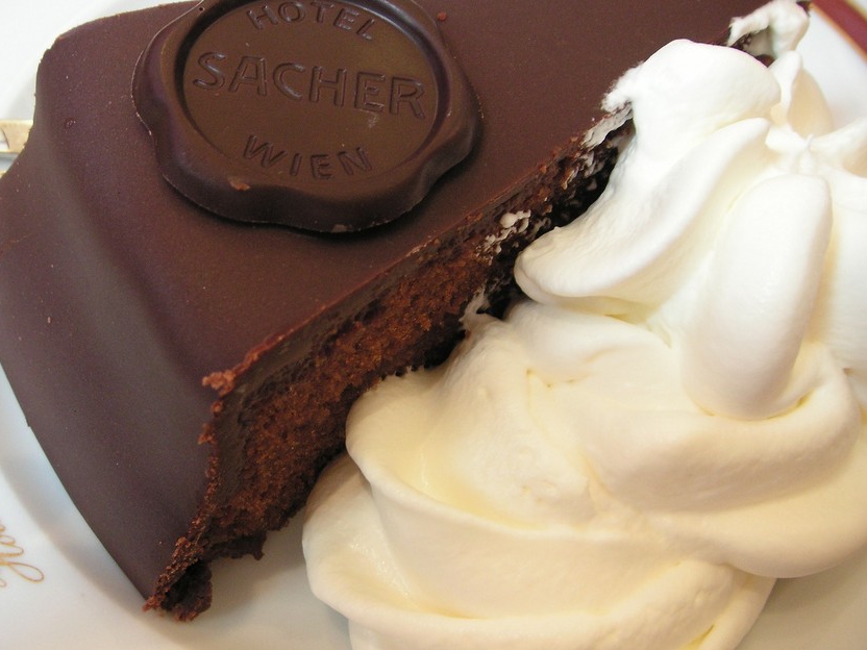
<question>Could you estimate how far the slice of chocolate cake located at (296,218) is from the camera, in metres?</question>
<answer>0.142</answer>
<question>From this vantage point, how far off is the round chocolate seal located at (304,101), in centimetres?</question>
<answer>14.9</answer>
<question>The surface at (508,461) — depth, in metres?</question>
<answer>0.152</answer>
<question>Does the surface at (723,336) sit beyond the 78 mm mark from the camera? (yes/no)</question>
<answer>Yes</answer>
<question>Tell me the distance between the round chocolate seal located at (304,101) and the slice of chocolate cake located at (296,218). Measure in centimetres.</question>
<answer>1.7</answer>
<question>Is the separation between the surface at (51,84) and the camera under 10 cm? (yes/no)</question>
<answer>No</answer>
